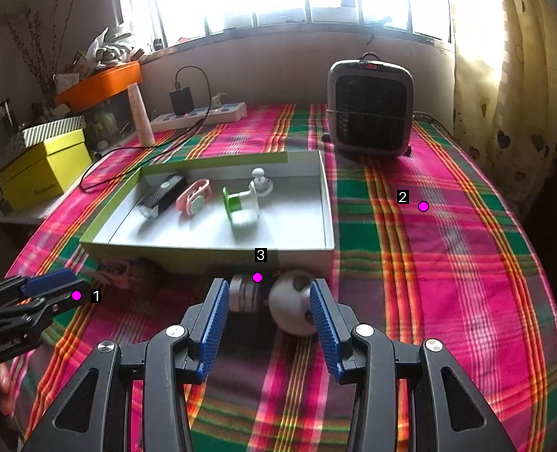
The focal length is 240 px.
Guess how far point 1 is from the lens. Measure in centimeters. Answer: 12.3
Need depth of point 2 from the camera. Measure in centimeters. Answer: 22.9
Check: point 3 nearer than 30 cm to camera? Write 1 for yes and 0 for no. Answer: 1
